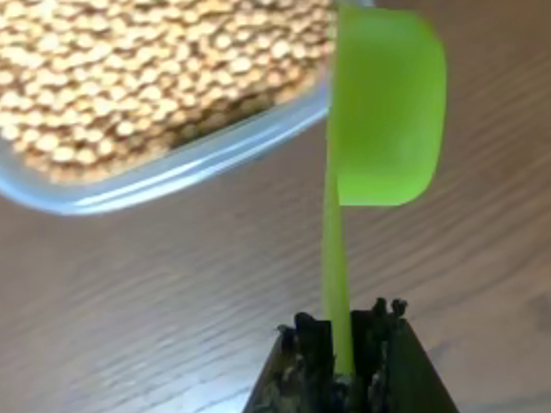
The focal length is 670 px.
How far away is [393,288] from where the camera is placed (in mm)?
325

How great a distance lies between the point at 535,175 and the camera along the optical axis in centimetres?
32.2

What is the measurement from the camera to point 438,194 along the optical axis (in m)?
0.32

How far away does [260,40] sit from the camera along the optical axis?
0.868 feet

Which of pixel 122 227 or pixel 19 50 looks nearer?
pixel 19 50

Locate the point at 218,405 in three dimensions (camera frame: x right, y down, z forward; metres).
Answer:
(-0.026, 0.093, 0.328)

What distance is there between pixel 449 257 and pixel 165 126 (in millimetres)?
152

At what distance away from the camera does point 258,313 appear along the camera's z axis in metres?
0.33

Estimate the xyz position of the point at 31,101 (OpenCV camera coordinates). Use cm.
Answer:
(-9.2, -4.0, 25.7)

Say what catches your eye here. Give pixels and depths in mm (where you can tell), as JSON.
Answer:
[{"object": "bright green plastic scoop", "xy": [387, 105]}, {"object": "tiny round tan beans", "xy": [138, 23], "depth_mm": 266}, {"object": "clear rounded-rectangular plastic tub", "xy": [153, 173]}]

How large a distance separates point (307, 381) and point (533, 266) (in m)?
0.27

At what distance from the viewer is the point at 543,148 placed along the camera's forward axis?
32.1cm

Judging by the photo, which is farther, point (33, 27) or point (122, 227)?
point (122, 227)

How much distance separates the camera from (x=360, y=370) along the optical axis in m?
0.09

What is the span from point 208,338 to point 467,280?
128 mm

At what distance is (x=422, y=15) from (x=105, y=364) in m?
0.23

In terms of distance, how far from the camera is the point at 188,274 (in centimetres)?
32.3

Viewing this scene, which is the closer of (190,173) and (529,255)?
(190,173)
